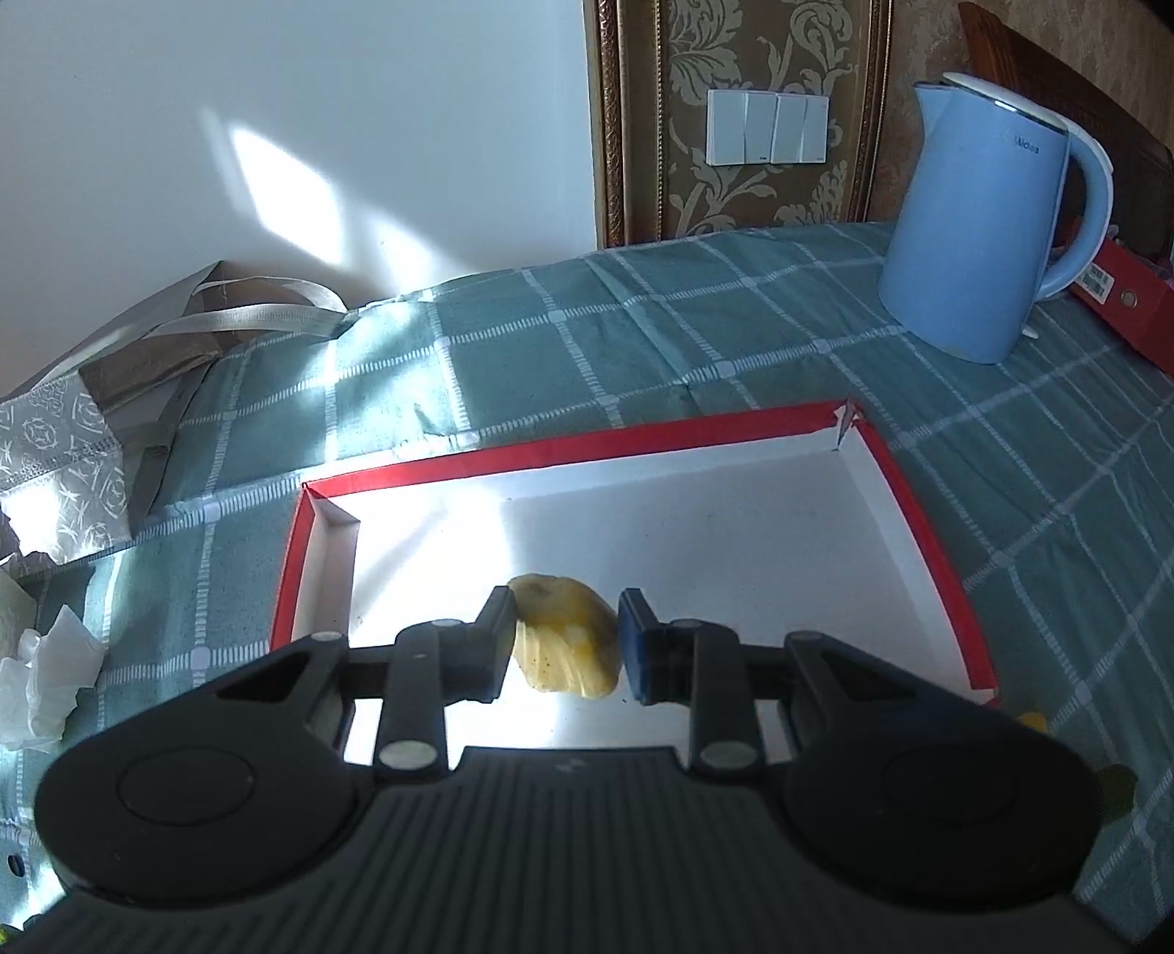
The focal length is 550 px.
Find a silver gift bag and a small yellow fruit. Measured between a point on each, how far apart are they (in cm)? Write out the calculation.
Silver gift bag: pixel (111, 382), depth ≈ 37.7 cm
Small yellow fruit: pixel (563, 635), depth ≈ 13.2 cm
Difference in the image plane ≈ 44.8 cm
Depth difference = 37.7 - 13.2 = 24.5 cm
Distance = √(difference in the image plane² + depth difference²) = √(44.8² + 24.5²) = 51.1 cm
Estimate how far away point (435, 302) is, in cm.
44.8
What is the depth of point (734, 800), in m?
0.052
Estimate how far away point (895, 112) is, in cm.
51.1
